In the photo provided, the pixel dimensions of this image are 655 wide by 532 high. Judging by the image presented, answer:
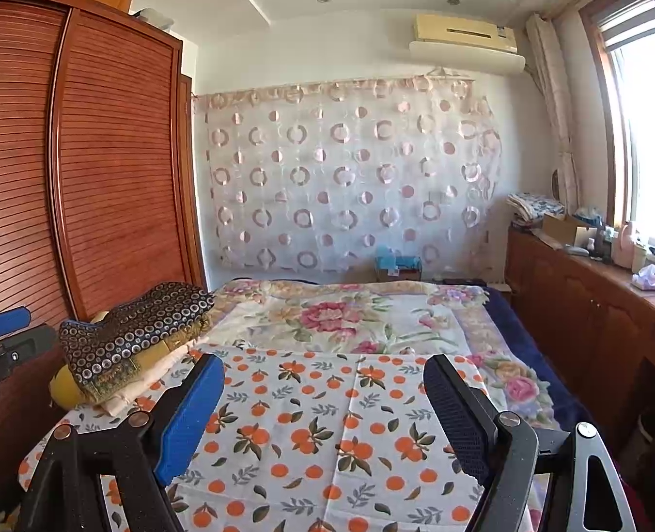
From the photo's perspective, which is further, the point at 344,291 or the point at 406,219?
the point at 406,219

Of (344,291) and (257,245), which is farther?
(257,245)

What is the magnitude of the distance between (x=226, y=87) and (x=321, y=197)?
1.399m

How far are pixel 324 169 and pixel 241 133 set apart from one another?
821 millimetres

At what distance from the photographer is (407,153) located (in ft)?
7.489

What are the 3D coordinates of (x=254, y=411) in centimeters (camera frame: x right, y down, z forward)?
(-12.0, 23.8, 43.7)

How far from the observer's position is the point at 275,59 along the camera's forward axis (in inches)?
86.06

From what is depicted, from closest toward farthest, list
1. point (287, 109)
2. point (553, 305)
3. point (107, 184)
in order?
point (107, 184)
point (553, 305)
point (287, 109)

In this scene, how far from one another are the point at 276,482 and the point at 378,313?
104.4 centimetres

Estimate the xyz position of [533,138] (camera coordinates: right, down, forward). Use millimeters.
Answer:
(1867, -1177, 2058)

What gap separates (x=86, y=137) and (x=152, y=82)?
0.498m

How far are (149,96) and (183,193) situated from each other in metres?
0.555

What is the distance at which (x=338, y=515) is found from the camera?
257 millimetres

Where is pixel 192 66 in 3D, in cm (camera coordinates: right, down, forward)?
(-127.4, -193.5, 217.8)

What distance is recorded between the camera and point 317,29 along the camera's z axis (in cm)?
206.8

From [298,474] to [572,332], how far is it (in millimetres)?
1745

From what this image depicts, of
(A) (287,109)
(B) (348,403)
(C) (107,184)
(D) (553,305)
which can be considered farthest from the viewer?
(A) (287,109)

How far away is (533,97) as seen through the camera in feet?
6.377

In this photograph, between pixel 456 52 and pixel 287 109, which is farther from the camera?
pixel 287 109

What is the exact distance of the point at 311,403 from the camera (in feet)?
1.502

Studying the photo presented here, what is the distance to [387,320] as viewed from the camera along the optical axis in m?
1.249

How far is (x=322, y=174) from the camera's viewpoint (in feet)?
7.919

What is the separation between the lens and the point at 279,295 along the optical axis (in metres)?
1.538
